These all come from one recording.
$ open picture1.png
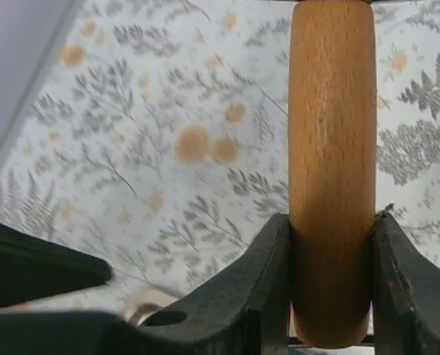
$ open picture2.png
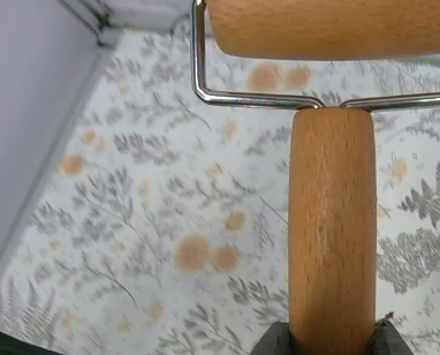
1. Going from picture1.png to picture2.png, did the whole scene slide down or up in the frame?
Down
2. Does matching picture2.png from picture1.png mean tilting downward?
No
